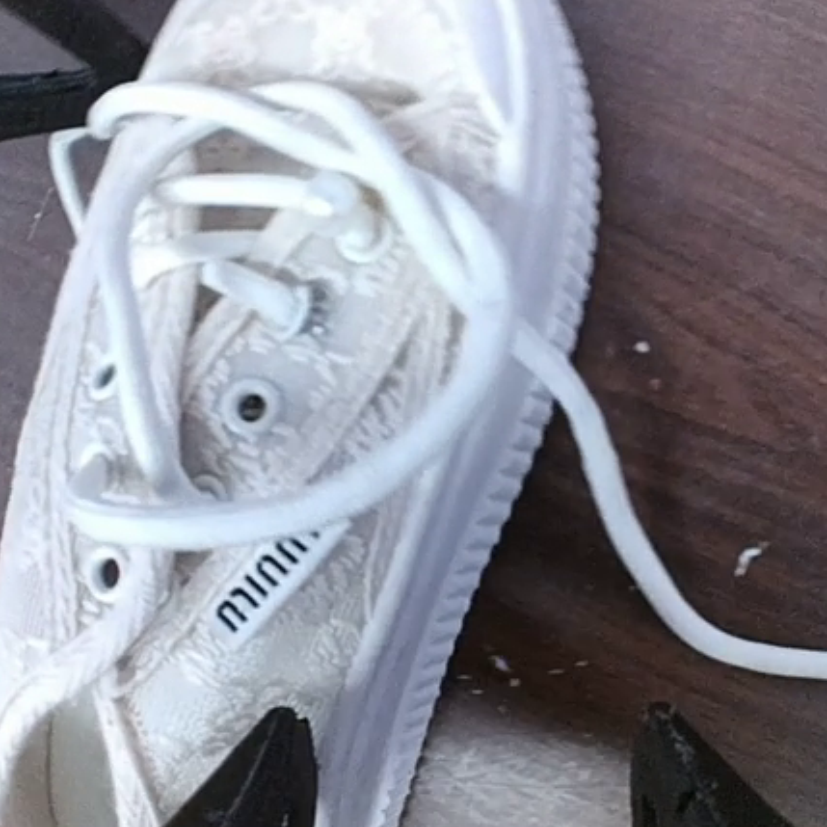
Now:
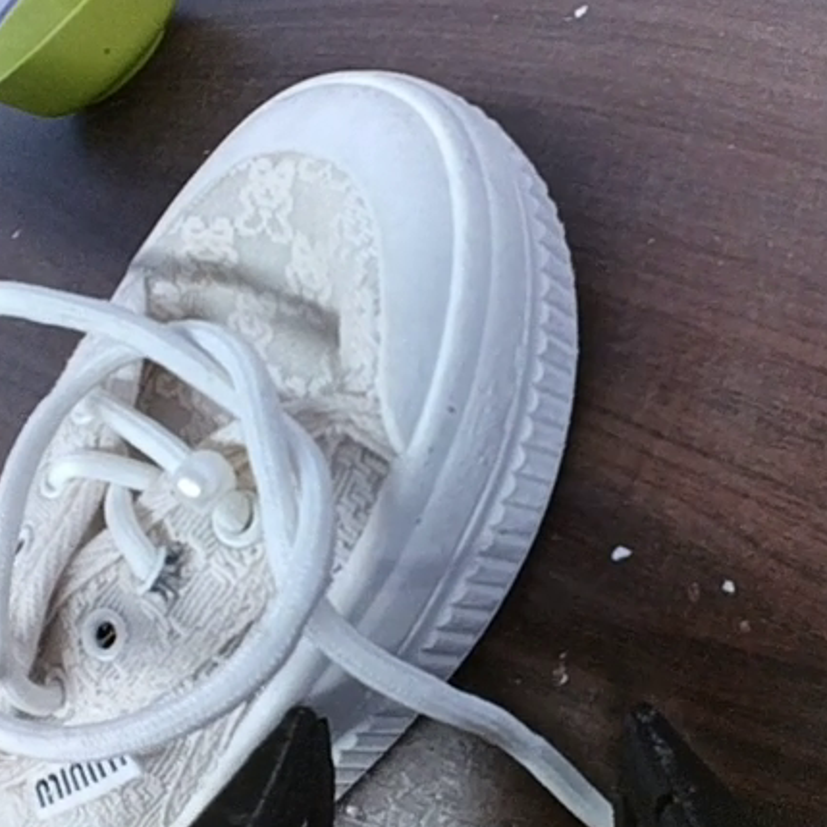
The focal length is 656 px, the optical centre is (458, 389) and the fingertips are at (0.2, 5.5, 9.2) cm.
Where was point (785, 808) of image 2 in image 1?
[687, 553]
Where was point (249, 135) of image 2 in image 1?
out of view
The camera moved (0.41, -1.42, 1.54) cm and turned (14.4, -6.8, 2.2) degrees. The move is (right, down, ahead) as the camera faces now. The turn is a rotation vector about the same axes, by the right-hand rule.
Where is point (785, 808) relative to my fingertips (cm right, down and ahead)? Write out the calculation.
Same point in image 1: (687, 553)
Lens distortion: too large to triangulate
Depth by eye ≈ 9.1 cm
Right of the camera ≈ 5.9 cm
Down from the camera ≈ 7.5 cm
Offset = (right, down, depth) - fingertips = (5.9, 7.5, 9.1) - (0.2, 5.5, 9.2) = (5.7, 2.0, -0.1) cm
Would closing now pinch that exact spot? no
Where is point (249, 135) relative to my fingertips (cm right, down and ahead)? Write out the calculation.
Same point in image 1: out of view, so can't triangulate
Depth by eye ≈ 12.1 cm
Right of the camera ≈ -4.2 cm
Down from the camera ≈ -5.1 cm
Offset = (right, down, depth) - fingertips = (-4.2, -5.1, 12.1) - (0.2, 5.5, 9.2) = (-4.4, -10.6, 2.9) cm
Would closing now pinch that exact spot? no
